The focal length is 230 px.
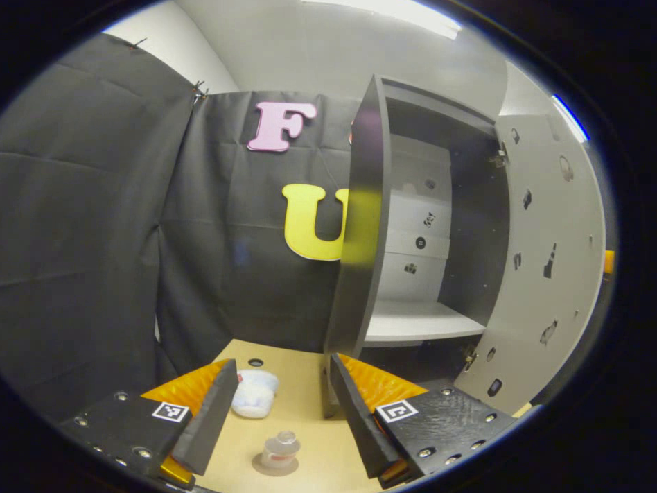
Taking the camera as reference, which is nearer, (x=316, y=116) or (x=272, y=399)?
(x=272, y=399)

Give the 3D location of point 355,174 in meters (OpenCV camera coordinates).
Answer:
(0.088, -0.240, 0.624)

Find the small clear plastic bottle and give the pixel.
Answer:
(279, 450)

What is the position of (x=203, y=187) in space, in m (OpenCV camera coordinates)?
(-0.515, -0.290, 0.793)

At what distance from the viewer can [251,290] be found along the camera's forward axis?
2.779 feet

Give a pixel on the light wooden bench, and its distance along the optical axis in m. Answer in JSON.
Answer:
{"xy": [299, 384], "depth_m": 0.624}

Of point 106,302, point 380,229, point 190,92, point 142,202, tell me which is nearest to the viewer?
point 380,229

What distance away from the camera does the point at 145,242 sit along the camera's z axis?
0.660 m

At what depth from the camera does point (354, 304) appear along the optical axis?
18.77 inches

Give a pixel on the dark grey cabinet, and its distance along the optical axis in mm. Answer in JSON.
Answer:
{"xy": [364, 225], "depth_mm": 485}

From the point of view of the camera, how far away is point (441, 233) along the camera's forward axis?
73.8cm

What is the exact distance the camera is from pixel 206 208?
0.795m

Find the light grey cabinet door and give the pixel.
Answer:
(541, 273)

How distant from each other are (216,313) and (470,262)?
39.70 inches

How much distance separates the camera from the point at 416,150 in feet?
2.333

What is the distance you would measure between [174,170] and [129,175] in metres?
0.251

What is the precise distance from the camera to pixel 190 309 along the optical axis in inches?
31.28

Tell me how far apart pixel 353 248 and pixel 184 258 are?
27.46 inches

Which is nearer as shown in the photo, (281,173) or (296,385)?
(296,385)

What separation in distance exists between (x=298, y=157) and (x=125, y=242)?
810 mm

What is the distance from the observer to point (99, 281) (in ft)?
1.434
